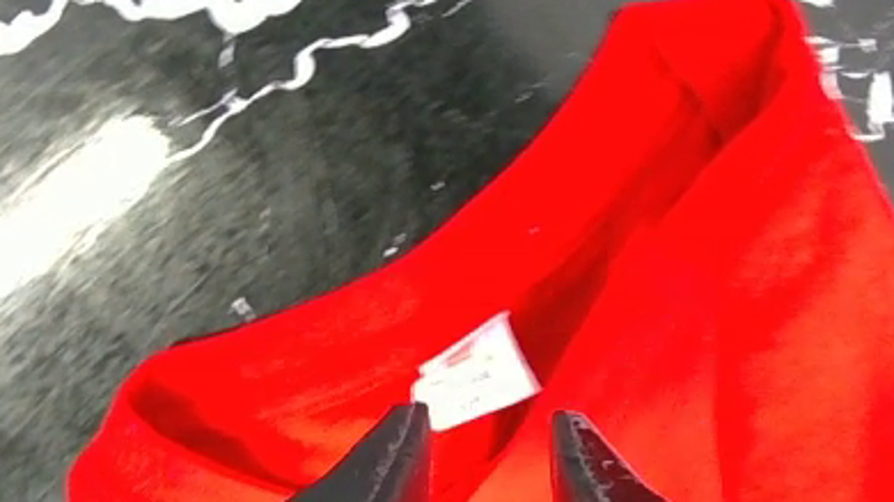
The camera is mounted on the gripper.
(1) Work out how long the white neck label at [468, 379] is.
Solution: 2.8cm
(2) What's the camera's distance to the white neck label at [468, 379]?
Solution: 21.0cm
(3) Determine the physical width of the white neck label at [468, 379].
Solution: 1.8cm
